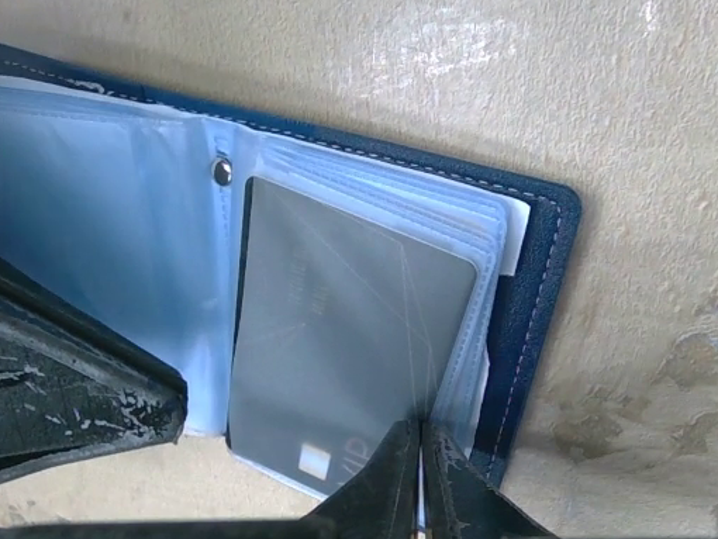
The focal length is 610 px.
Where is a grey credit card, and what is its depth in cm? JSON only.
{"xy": [355, 292], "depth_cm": 14.2}
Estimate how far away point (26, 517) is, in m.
0.278
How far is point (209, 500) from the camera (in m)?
0.214
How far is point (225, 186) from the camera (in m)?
0.145
